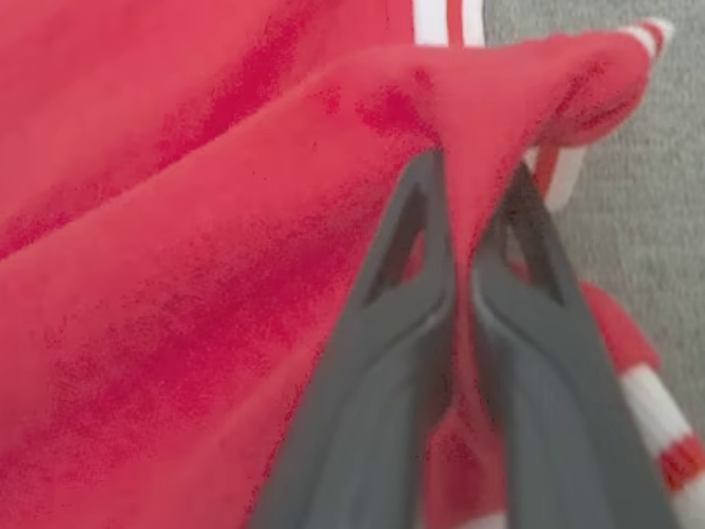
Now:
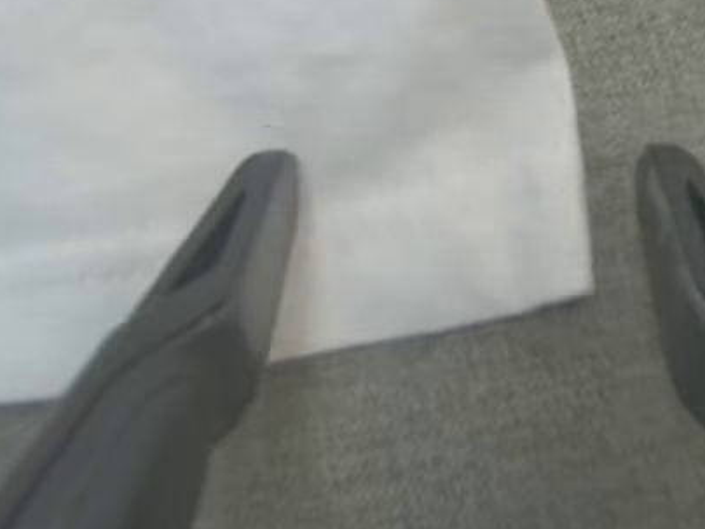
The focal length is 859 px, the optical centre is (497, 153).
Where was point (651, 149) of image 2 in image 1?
moved
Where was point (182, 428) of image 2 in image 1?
on the gripper
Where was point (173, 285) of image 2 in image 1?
on the gripper
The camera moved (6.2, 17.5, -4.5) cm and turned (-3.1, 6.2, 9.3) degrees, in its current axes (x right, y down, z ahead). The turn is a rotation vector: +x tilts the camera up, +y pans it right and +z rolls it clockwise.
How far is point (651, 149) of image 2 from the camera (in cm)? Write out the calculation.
In image 1: it moved, so can't triangulate
Depth: about 10.2 cm
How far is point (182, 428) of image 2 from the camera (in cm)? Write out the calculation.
In image 1: it moves with the camera, so can't triangulate
Depth: about 7.6 cm
